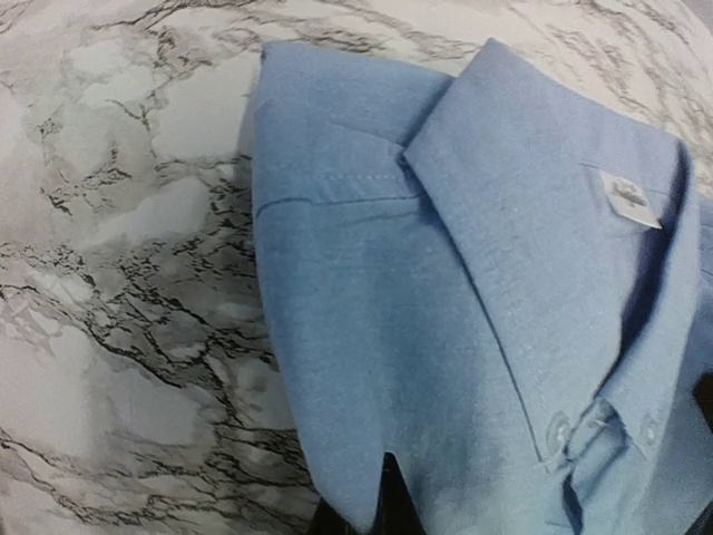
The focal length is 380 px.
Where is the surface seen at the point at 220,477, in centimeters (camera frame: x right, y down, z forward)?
(-5.0, 7.0, 11.1)

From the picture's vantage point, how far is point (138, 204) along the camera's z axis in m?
0.104

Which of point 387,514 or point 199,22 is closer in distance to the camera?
point 387,514

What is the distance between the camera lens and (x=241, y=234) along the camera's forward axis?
11.3 centimetres

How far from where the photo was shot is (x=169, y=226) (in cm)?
10.7

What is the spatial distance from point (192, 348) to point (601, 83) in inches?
8.87

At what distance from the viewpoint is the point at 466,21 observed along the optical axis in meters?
0.134

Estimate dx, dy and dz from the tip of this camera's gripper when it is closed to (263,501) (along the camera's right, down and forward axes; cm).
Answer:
(-3.7, 2.8, 2.2)

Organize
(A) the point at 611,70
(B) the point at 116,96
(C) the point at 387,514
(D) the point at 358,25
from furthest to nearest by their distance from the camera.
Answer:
(A) the point at 611,70
(D) the point at 358,25
(B) the point at 116,96
(C) the point at 387,514

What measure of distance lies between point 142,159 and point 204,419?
0.087m

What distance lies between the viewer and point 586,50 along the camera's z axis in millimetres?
154

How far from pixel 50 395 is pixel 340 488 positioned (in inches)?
4.19

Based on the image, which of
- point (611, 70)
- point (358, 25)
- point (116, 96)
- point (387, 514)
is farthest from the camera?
point (611, 70)

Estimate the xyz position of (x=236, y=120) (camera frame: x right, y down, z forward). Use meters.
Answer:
(-0.042, -0.050, 0.112)

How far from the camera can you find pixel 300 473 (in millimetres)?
118

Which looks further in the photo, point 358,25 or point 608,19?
point 608,19

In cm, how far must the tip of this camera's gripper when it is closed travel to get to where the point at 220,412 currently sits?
5.2

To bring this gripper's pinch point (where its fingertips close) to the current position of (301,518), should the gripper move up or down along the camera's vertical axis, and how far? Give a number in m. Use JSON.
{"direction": "down", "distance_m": 0.037}

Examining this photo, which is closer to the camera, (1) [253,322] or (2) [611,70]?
(1) [253,322]

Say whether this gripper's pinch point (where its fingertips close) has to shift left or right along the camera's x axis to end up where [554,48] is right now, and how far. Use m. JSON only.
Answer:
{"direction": "right", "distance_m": 0.094}

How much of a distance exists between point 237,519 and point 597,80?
26.0 centimetres

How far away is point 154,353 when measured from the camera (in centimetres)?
10.6

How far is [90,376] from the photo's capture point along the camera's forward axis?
3.92 inches

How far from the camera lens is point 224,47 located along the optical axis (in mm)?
109

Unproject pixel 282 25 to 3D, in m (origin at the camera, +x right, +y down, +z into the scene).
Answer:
(-0.030, -0.091, 0.114)

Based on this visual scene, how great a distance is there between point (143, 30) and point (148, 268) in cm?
8.8
